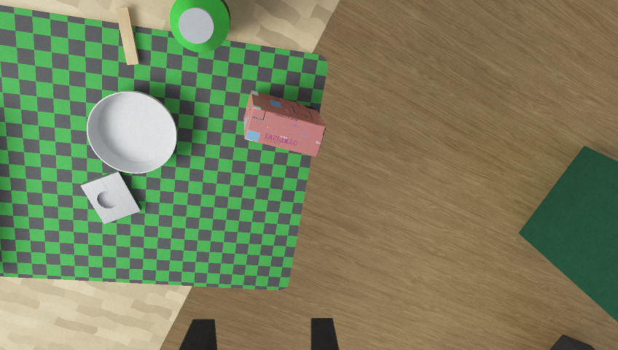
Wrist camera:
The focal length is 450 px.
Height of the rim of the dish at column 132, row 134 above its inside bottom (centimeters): 2.2 cm
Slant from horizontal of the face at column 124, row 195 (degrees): 0 deg
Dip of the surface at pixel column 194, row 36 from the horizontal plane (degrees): 0 deg
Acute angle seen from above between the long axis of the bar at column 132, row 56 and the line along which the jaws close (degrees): 87 deg
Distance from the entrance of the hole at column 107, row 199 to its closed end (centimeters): 0.7 cm
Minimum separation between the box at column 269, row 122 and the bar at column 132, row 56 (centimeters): 13.3 cm
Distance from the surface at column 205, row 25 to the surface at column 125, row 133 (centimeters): 21.7 cm
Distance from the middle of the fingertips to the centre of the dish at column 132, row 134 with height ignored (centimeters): 16.0 cm
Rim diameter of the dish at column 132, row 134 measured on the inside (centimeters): 9.8 cm
